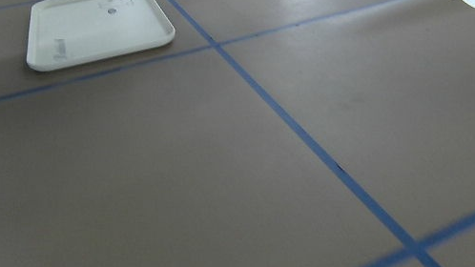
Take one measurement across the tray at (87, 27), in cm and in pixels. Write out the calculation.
True size ≈ 22.4 cm
Opposite edges: (28, 39), (160, 10)
Apparent size = √((160 - 28)² + (39 - 10)²) = 135 px
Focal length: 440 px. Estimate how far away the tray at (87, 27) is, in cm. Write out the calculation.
Depth = focal length × true size / apparent size = 440 × 22.4 / 135 = 73.0 cm
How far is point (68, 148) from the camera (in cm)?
46.5
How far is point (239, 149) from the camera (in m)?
0.439
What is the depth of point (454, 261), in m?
0.309
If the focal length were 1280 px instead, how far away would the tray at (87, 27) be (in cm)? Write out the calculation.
Depth = focal length × true size / apparent size = 1280 × 22.4 / 135 = 212.4 cm
